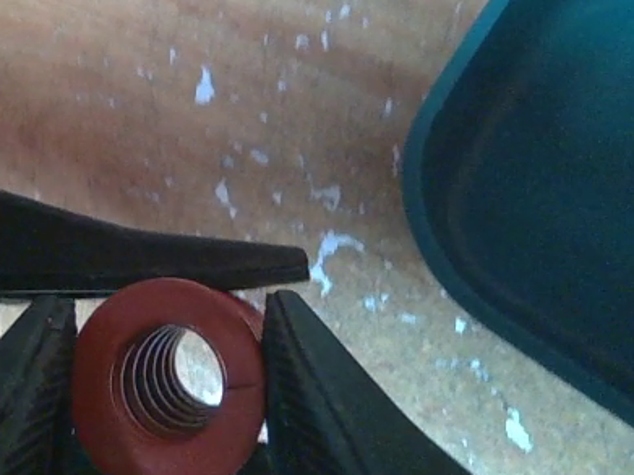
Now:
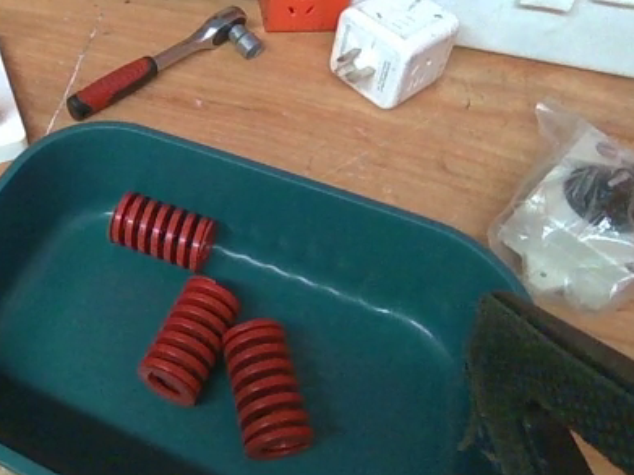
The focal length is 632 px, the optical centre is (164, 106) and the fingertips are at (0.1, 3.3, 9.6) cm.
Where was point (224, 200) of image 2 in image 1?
out of view
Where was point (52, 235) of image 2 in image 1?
[553, 25]
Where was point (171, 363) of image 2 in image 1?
out of view
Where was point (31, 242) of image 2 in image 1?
[528, 37]
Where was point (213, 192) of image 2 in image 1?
out of view
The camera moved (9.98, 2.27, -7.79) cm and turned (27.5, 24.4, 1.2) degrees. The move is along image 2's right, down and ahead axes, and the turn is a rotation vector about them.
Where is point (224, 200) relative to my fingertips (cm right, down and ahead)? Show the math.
Match in image 1: out of view, so can't triangulate
Depth by eye ≈ 32.7 cm
Right of the camera = (x - centre x) × depth / focal length = (224 - 164) × 32.7 / 632 = 3.1 cm
Down from the camera = (y - centre y) × depth / focal length = (200 - 106) × 32.7 / 632 = 4.9 cm
Offset = (right, down, depth) - fingertips = (3.1, 4.9, 32.7) - (0.1, 3.3, 9.6) = (3.0, 1.6, 23.1) cm
Is that point where the fingertips would close? no
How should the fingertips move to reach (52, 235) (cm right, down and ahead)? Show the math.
Match in image 1: (553, 25)
Lens distortion: small
Without the rotation = (553, 25) rotated by (-27.5, -24.4, -1.2) degrees = (252, 327)
Parallax in x = 252 - 52 = 200 px
Pixels from centre = 252 - 164 = 88 px
Depth = (focal length × move right - pixels from centre × move ahead) / parallax = (632 × 9.98 - 88 × (-7.79)) / 200 = (6307.36 - (-685.52)) / 200 = 6992.88 / 200 = 35.0 cm
Right of the camera = (x - centre x) × depth / focal length = (52 - 164) × 35.0 / 632 = -6.2 cm
Down from the camera = (y - centre y) × depth / focal length = (235 - 106) × 35.0 / 632 = 7.1 cm
Offset = (right, down, depth) - fingertips = (-6.2, 7.1, 35.0) - (0.1, 3.3, 9.6) = (-6.3, 3.8, 25.4) cm
Is that point where the fingertips would close? no
